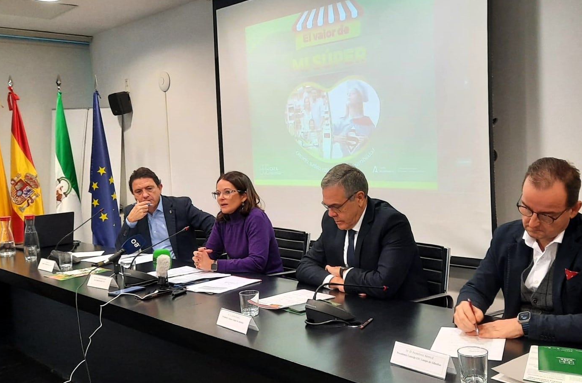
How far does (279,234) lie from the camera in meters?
3.20

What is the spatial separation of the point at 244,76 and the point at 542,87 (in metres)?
2.26

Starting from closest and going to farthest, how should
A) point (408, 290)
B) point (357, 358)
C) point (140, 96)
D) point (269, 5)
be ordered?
1. point (357, 358)
2. point (408, 290)
3. point (269, 5)
4. point (140, 96)

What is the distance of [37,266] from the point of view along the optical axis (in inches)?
118

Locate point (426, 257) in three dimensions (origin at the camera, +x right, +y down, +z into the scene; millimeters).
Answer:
(597, 292, 2418)

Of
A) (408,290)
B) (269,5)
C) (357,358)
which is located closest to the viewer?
(357,358)

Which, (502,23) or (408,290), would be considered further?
(502,23)

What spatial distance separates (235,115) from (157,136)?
1281mm

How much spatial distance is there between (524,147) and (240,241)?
1.58m

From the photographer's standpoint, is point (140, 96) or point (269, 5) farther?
point (140, 96)

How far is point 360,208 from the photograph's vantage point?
2.26 m

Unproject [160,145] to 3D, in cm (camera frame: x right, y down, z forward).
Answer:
(-126, -44, 535)

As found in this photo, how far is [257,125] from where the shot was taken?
4.25 meters

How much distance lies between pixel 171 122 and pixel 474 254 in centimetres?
320

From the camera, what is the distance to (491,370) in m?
1.30

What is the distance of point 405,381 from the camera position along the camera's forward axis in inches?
50.0

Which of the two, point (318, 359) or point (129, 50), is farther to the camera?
point (129, 50)

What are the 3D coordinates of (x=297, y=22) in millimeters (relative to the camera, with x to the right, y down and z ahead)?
(45, -1181, 3845)

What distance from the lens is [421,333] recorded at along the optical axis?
160cm

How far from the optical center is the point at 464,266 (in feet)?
10.1

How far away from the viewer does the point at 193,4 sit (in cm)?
481

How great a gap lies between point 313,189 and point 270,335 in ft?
7.46

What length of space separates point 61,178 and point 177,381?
3.83 meters
